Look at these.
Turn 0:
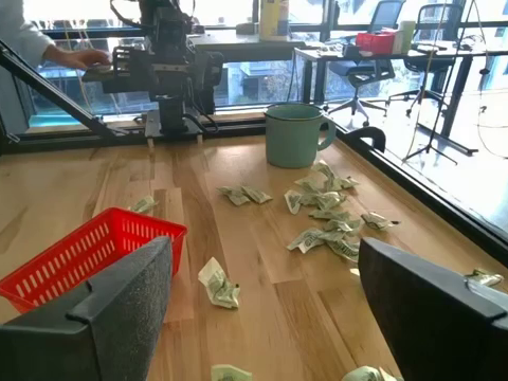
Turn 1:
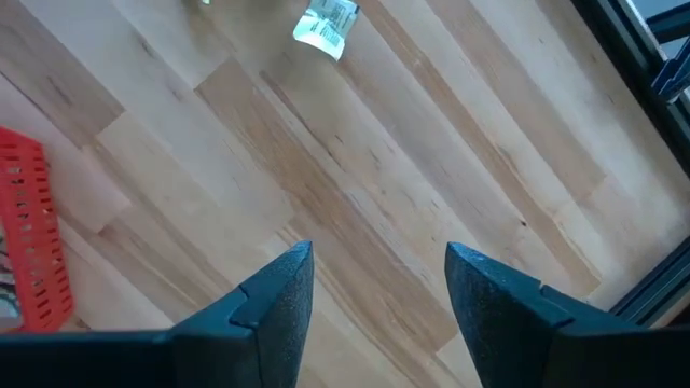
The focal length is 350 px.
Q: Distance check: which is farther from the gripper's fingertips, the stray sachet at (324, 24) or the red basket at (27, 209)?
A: the red basket
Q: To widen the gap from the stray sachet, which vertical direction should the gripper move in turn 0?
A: up
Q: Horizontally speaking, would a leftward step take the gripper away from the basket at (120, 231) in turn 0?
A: no
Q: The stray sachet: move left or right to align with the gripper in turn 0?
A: right
